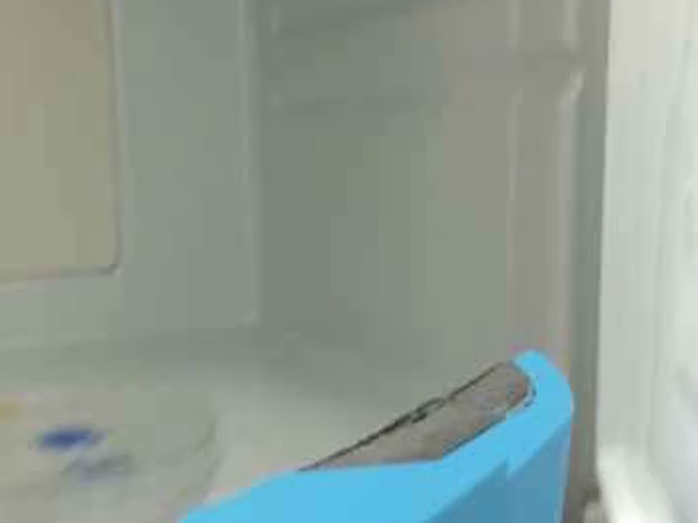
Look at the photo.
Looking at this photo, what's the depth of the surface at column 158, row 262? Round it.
19 in
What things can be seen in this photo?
A blue gripper finger with a grey pad, a pale round plate with coloured marks, and the whitish walls and floor of a box-like space are in view.
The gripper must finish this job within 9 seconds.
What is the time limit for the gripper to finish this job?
The time limit is 9 seconds.
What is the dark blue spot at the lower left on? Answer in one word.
Plate
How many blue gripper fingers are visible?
One blue gripper finger is visible.
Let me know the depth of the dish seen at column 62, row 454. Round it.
11 in
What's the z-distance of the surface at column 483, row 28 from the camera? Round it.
13 in
